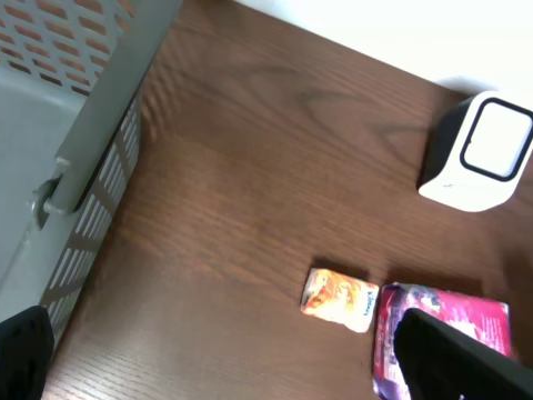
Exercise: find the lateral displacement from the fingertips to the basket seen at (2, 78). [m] I'd say 0.243 metres to the left.
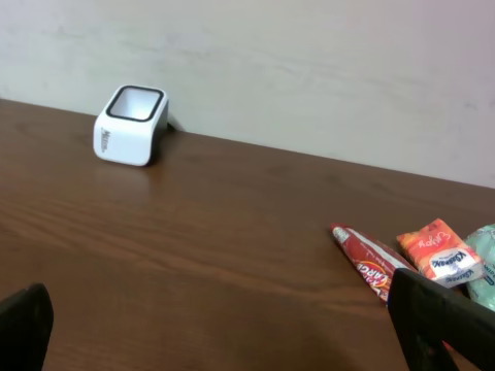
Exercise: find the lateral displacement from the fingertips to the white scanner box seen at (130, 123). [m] I'd say 0.119 metres to the left.
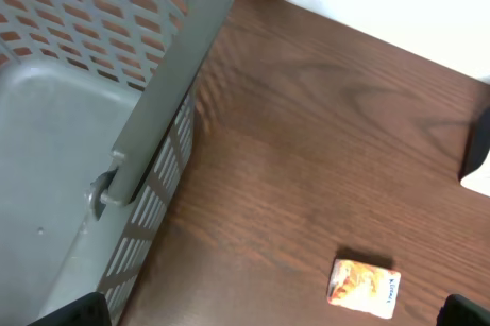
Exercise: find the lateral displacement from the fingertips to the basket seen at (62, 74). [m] I'd say 0.250 metres to the left.
